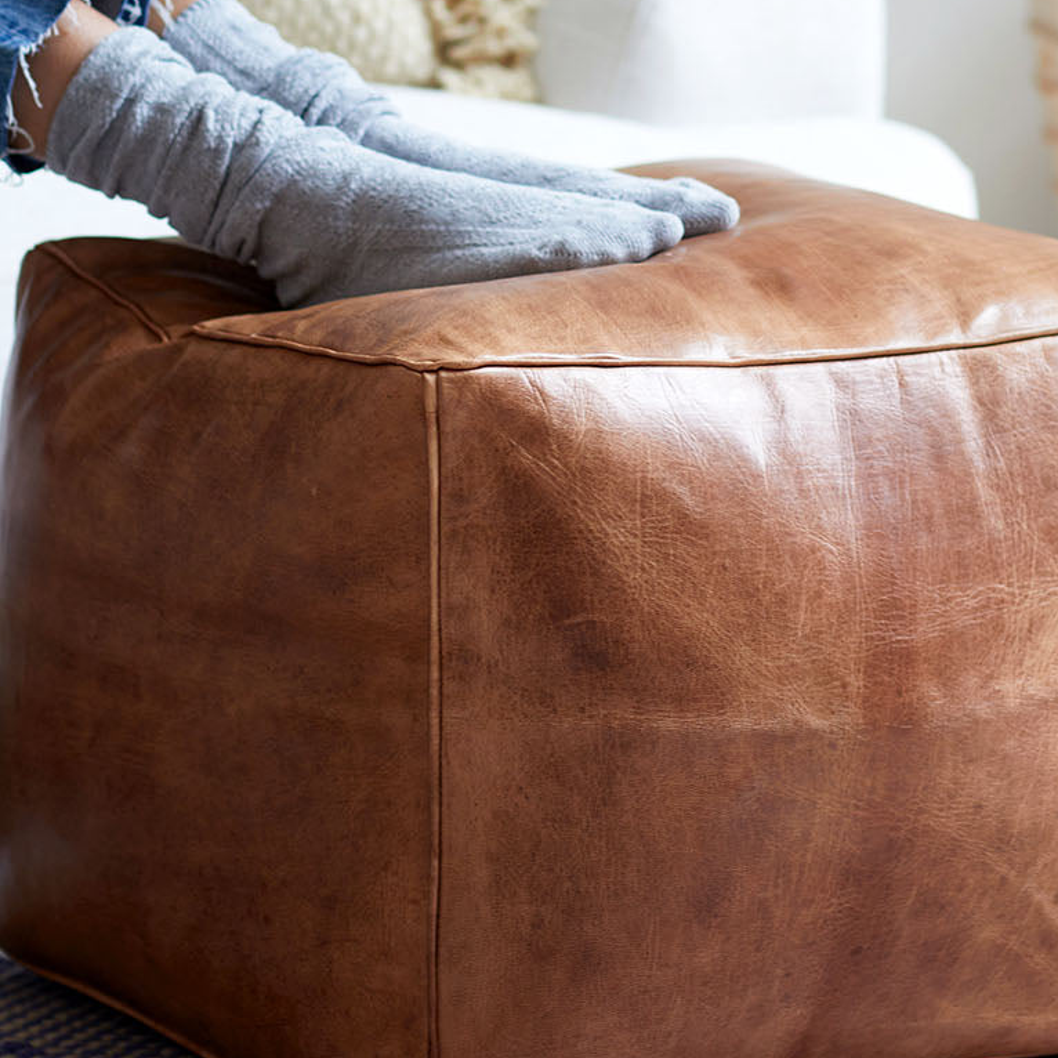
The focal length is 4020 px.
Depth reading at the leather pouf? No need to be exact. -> 1.7 m
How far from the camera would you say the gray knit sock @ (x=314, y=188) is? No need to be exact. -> 1.9 m
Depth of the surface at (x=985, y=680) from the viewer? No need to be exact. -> 1.8 m
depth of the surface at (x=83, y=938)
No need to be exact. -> 1.9 m
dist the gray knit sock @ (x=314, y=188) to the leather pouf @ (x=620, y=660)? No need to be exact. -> 0.3 m
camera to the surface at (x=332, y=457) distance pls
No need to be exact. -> 1.7 m
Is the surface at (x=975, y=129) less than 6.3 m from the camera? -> yes
